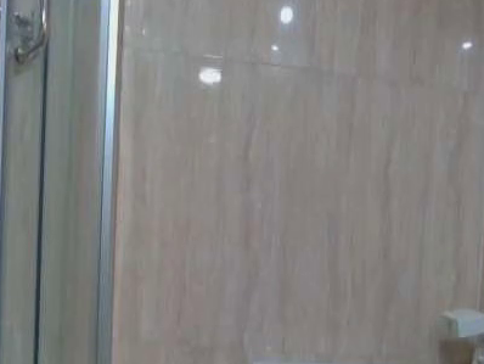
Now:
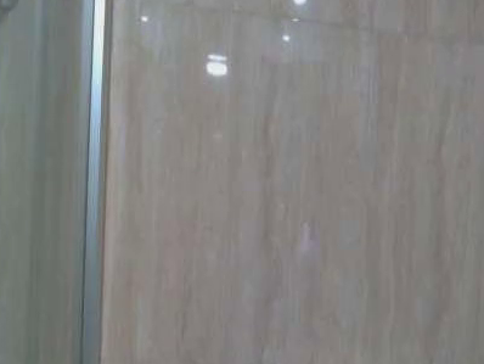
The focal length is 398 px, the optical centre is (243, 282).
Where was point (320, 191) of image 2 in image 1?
[290, 204]
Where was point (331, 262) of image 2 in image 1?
[299, 261]
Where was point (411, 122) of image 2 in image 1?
[364, 148]
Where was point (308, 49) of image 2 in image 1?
[280, 89]
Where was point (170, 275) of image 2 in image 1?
[169, 272]
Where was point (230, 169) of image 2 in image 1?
[217, 186]
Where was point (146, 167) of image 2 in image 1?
[149, 184]
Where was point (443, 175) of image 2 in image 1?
[389, 191]
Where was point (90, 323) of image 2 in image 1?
[104, 310]
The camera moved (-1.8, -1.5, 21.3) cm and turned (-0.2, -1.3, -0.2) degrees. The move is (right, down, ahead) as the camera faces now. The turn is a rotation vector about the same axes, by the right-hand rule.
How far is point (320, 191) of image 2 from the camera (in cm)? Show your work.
Match in image 1: (290, 204)
Lens distortion: small, but non-square pixels can throw off triangulation
Depth ≈ 90.6 cm
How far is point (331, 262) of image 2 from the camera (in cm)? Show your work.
Match in image 1: (299, 261)
Lens distortion: small
With the camera's turn undone = (299, 261) rotated by (0.2, 1.3, 0.2) degrees = (308, 260)
Disparity in x = 308 − 331 = -23 px
Pixels from centre = 308 − 243 = 65 px
Depth = (focal length × move right − pixels from centre × move ahead) / disparity = (398 × (-1.8) − 65 × 21.3) / (-23) = (-716.4 − 1384.5) / (-23) = -2100.9 / (-23) = 91.3 cm
